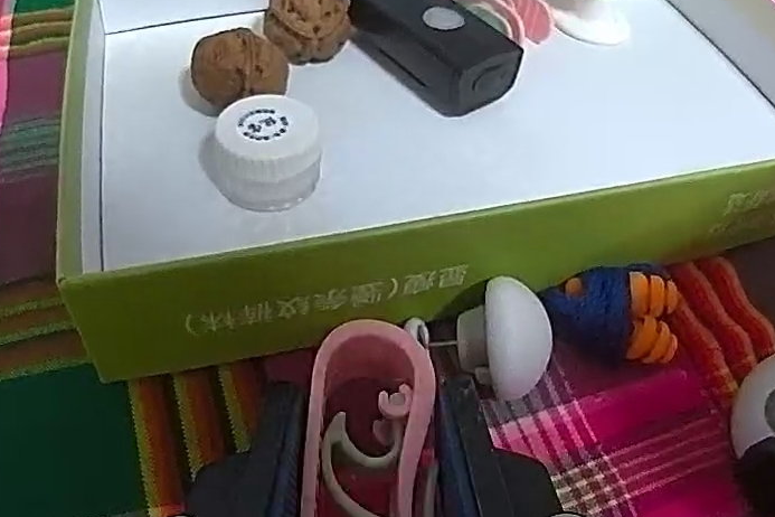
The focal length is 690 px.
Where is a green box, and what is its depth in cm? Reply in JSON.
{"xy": [257, 299], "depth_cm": 12.9}
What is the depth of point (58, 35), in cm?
22.7
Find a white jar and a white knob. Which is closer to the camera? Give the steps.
White jar: pixel (265, 153), depth ≈ 16.2 cm
White knob: pixel (514, 332), depth ≈ 13.1 cm
Depths: 13.1 < 16.2
Closer: white knob
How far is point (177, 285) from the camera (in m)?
0.120
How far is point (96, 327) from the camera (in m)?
0.123
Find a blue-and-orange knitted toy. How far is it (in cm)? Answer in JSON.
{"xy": [626, 321], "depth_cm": 14.4}
